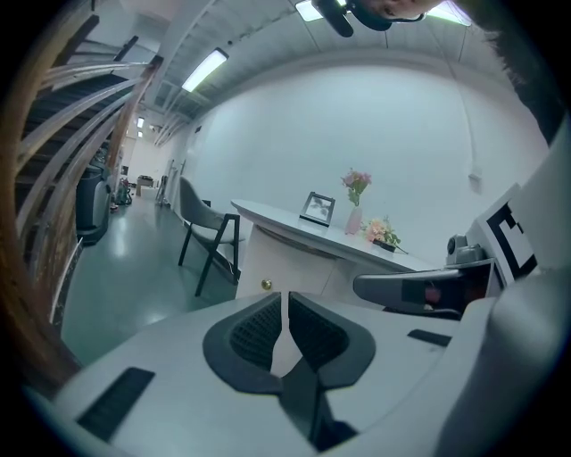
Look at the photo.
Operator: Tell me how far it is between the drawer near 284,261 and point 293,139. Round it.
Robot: 1.05 m
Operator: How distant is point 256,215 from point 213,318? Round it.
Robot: 0.23 m
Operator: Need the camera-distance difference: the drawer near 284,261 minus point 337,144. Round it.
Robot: -0.49 m
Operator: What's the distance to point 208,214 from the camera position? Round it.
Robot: 0.79 m
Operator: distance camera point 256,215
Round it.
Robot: 0.27 m
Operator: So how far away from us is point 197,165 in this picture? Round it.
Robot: 2.03 m
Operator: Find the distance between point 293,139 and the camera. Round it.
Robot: 1.01 m
